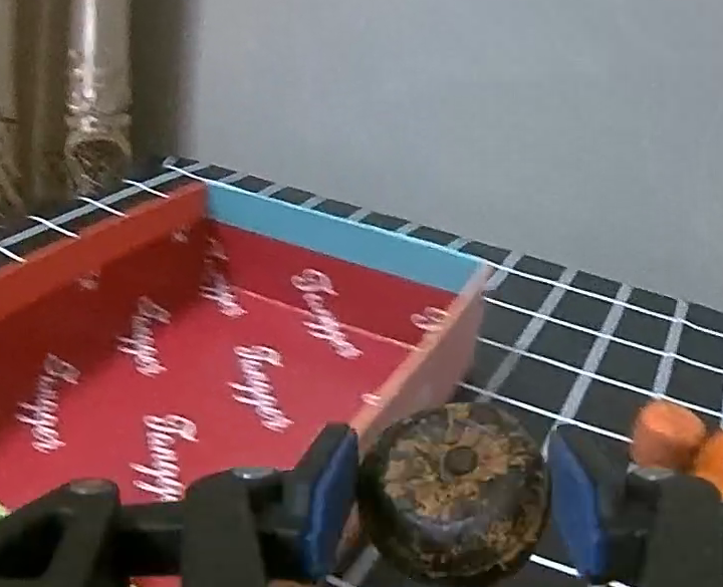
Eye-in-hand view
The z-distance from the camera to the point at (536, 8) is 0.490 m.
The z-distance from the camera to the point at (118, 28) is 0.623 m.
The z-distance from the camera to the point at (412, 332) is 0.382 m.
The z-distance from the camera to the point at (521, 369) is 0.382 m.
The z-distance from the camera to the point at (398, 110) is 0.574 m.
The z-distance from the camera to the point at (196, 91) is 0.675 m.
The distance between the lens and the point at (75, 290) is 0.335 m.
